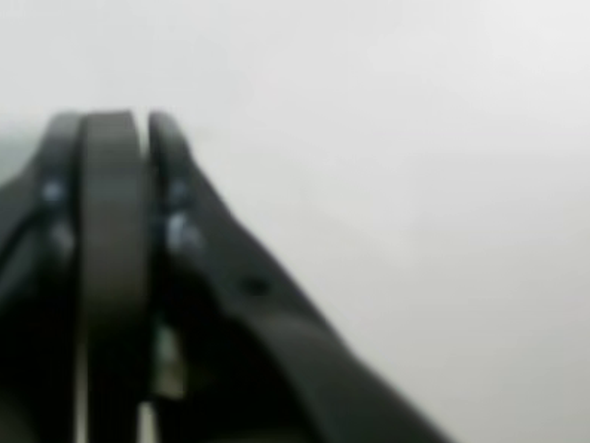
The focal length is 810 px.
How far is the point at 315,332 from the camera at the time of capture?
8.1 cm

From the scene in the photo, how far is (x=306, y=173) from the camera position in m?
0.136

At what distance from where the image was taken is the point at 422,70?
136 millimetres

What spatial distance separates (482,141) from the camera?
0.141 metres

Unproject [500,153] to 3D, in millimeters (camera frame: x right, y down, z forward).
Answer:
(32, -11, 142)

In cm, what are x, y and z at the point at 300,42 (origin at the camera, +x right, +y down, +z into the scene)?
(0.0, -2.9, 13.1)

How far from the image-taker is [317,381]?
0.075 meters

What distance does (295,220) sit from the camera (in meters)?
0.137

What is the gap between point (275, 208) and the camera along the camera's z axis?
136 mm

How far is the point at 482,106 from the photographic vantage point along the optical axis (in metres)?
0.139

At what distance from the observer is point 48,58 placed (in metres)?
0.122

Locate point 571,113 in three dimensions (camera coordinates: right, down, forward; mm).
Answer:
(43, -18, 142)
